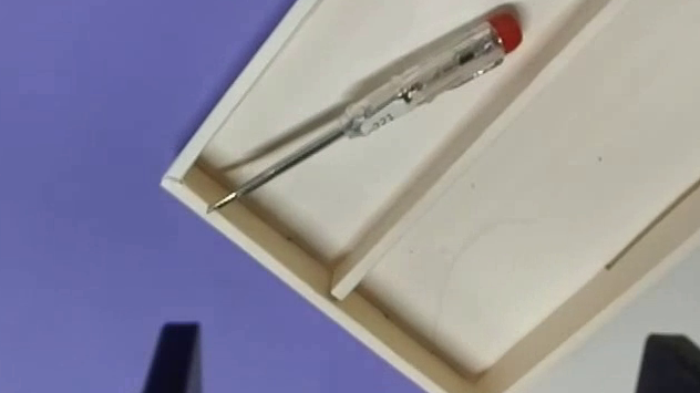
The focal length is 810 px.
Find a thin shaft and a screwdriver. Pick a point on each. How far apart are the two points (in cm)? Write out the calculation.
Thin shaft: pixel (333, 136), depth ≈ 34.4 cm
Screwdriver: pixel (491, 39), depth ≈ 32.1 cm
Gap across the image ≈ 7.0 cm
Depth gap = 34.4 - 32.1 = 2.3 cm
Straight-line distance = sqrt(gap across the image^2 + depth gap^2) = sqrt(7.0^2 + 2.3^2) = 7.4 cm
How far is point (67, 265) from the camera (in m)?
0.384
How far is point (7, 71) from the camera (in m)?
0.347
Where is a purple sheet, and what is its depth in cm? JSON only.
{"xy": [3, 17], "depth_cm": 33.8}
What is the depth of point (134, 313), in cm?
39.2
